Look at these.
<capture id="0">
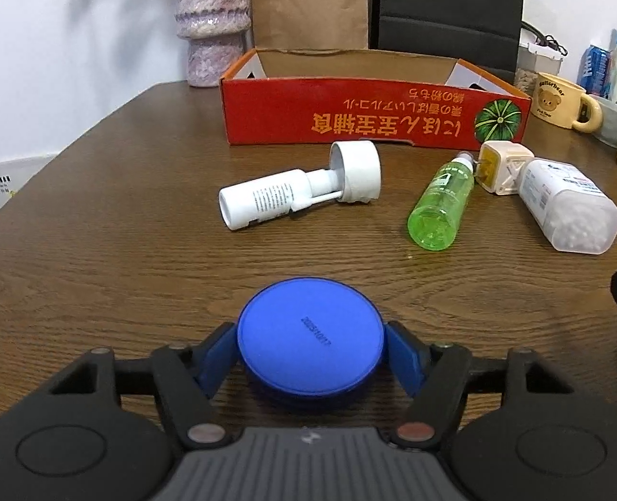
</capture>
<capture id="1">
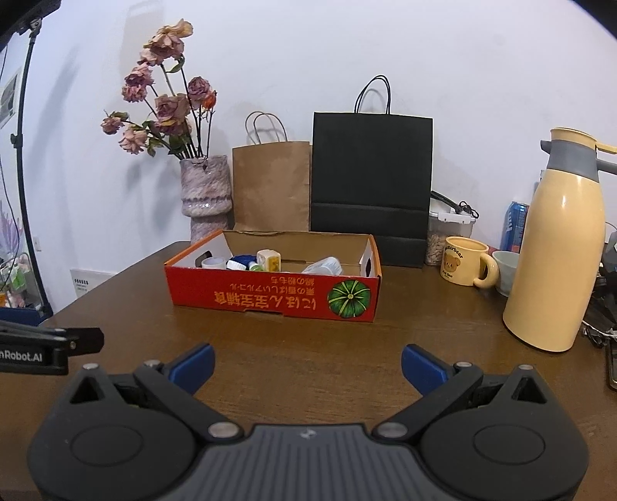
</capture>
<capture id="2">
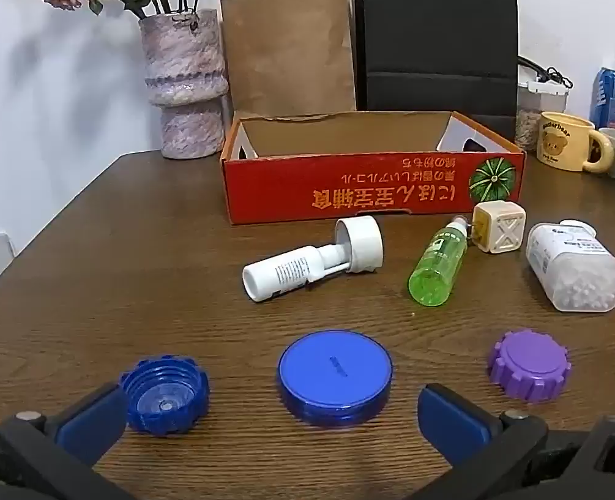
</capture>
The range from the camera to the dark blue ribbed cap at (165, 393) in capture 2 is 242 mm.
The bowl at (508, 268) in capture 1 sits 441 mm from the camera.
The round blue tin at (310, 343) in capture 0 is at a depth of 150 mm.
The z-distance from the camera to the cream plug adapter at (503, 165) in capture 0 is 263 mm.
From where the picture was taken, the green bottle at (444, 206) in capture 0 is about 208 mm away.
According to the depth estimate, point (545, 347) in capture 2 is 263 mm from the camera.
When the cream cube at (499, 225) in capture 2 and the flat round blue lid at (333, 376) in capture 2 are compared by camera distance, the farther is the cream cube.
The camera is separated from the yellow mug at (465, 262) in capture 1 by 501 mm.
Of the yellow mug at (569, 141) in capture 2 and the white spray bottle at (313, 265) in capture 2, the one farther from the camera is the yellow mug.
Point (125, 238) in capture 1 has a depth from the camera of 891 mm.
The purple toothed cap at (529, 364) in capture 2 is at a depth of 250 mm.
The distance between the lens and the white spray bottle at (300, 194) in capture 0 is 240 mm.
